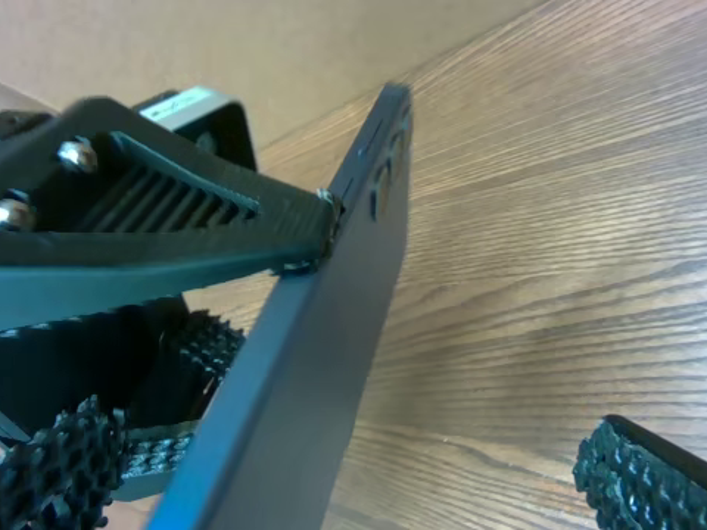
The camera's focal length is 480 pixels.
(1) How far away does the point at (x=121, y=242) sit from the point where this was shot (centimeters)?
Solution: It's roughly 9.2 centimeters from the lens.
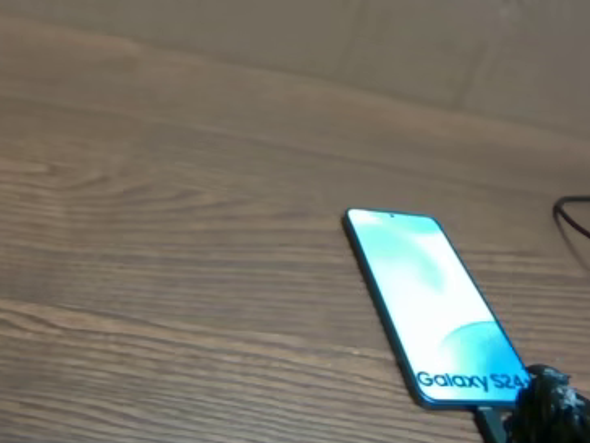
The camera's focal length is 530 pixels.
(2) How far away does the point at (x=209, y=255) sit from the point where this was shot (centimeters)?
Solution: It's roughly 32.3 centimeters from the lens.
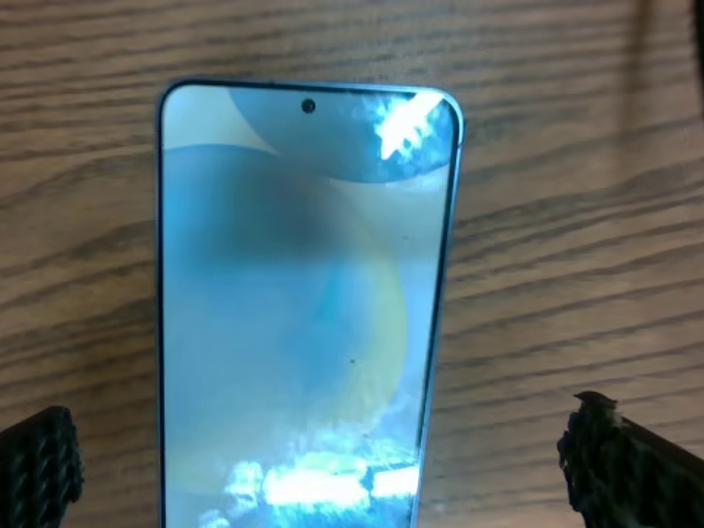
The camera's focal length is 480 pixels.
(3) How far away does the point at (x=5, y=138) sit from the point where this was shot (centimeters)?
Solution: It's roughly 11.8 centimeters from the lens.
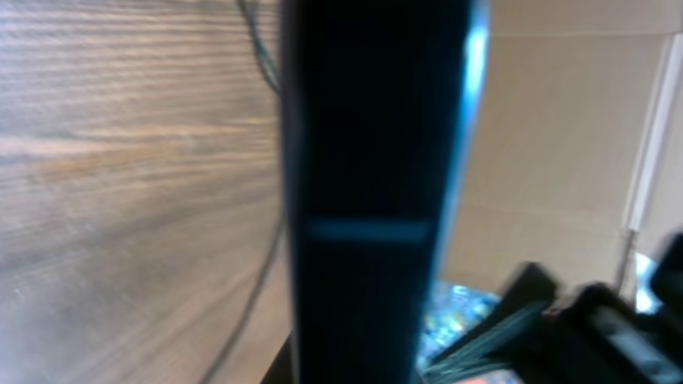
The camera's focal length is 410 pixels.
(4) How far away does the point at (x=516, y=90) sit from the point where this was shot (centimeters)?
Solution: It's roughly 88.0 centimeters from the lens.
